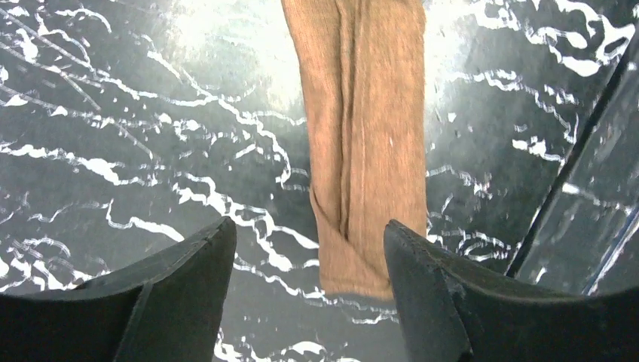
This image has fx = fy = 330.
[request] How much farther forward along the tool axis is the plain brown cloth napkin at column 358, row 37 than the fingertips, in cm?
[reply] 13.2 cm.
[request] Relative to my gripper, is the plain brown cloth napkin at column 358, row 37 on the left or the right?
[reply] Right.
